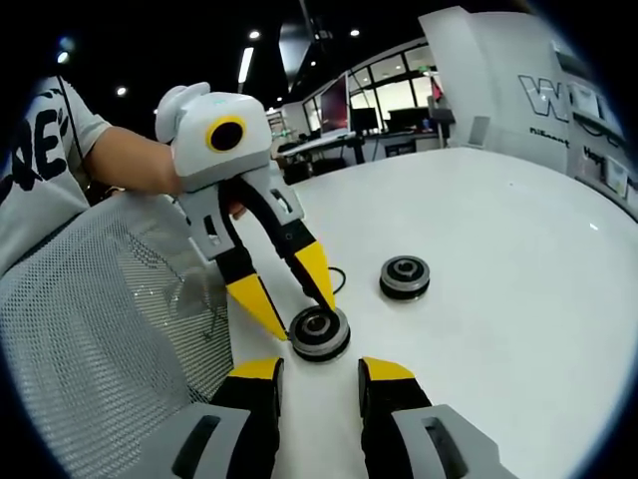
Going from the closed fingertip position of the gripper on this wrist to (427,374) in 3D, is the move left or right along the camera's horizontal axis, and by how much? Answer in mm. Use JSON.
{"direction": "right", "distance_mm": 62}

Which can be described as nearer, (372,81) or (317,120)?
(372,81)

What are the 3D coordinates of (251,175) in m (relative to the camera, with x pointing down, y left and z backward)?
(-0.063, 0.056, -0.154)

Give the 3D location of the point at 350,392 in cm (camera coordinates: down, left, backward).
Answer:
(8.5, -1.8, -10.9)

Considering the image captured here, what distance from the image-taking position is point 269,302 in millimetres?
127

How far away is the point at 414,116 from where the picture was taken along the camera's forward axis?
222.0 centimetres

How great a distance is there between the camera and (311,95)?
4.026 meters

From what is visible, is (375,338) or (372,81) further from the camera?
(372,81)

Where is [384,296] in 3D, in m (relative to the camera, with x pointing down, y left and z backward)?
(0.036, -0.053, -0.170)

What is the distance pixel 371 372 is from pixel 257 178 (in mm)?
153

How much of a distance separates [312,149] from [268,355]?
2.203 ft

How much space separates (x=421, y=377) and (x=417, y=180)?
0.436 m

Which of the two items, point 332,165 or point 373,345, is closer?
point 373,345

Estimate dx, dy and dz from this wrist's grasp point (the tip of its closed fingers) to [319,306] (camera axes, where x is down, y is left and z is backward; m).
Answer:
(-0.023, 0.005, -0.027)

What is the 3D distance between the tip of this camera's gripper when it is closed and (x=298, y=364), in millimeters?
27

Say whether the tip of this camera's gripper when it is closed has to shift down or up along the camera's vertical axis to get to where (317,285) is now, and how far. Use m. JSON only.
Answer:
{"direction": "up", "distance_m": 0.040}

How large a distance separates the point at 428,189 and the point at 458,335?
329 millimetres

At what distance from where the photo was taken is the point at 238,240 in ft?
0.458

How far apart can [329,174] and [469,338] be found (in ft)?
2.043

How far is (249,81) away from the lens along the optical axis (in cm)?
274.2

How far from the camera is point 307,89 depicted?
12.280 ft

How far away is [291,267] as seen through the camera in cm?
15.6

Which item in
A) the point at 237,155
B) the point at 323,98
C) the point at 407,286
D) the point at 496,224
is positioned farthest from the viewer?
the point at 323,98

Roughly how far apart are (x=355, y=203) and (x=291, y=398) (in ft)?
1.068

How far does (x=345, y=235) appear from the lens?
0.276 metres

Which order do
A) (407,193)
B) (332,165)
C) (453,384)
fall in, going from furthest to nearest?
(332,165) → (407,193) → (453,384)

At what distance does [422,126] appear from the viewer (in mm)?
1913
